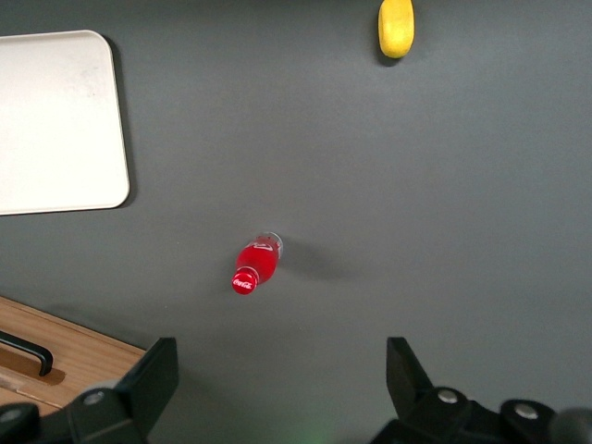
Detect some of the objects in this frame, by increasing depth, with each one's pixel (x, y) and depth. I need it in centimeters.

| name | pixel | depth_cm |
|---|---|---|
| red coca-cola bottle | [257, 262] | 44.6 |
| wooden drawer | [83, 357] | 55.7 |
| white tray | [62, 148] | 57.3 |

